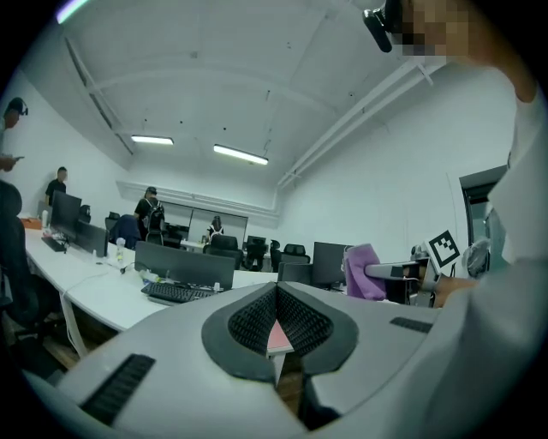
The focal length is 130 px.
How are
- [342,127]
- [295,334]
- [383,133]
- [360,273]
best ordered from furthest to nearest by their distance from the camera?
1. [342,127]
2. [383,133]
3. [360,273]
4. [295,334]

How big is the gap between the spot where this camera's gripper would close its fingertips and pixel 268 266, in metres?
3.919

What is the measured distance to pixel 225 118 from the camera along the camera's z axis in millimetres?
2221

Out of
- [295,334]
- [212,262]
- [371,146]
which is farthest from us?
[371,146]

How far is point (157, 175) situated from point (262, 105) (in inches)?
142.47

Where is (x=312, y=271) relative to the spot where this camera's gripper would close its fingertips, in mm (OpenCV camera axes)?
(304, 376, 891)

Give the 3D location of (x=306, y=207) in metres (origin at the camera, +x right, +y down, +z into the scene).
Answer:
(0.715, -0.272, 2.840)

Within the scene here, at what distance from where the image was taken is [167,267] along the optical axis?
0.763 meters

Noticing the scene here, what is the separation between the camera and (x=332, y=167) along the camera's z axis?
2209 millimetres

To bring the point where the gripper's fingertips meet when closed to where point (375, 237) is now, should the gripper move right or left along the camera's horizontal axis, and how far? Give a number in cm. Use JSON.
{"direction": "right", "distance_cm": 115.4}

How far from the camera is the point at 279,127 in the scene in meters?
2.392

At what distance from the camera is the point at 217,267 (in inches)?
34.74

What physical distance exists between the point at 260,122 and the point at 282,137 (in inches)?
24.13

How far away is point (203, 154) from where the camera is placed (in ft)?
10.858

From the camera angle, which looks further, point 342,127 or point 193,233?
point 193,233

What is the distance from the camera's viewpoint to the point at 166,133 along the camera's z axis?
2.413 meters

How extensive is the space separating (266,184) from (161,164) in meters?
3.453

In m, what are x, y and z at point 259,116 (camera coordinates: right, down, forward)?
(-0.315, -2.038, 2.161)

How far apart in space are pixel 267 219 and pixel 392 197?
347.6 cm

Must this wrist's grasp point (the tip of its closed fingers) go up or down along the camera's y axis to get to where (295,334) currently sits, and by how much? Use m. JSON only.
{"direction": "down", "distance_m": 0.032}

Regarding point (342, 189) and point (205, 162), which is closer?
point (342, 189)

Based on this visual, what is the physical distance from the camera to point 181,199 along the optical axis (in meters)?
3.346

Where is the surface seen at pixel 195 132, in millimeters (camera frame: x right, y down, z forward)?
(-1918, -2102, 2508)

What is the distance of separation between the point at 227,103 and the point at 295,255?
9.951 ft

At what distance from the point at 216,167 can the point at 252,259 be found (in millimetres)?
2903

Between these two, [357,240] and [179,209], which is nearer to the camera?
[357,240]

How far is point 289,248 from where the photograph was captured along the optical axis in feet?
6.897
